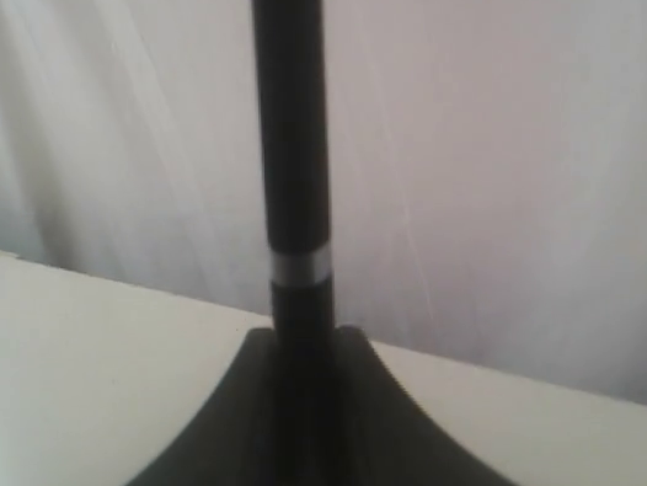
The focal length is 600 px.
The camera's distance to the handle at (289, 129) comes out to 3.0 inches.
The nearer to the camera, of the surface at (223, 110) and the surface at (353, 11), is the surface at (353, 11).
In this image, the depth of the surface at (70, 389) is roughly 23.8 inches.
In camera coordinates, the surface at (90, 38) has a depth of 26.1 inches.
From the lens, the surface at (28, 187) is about 35.7 inches away.
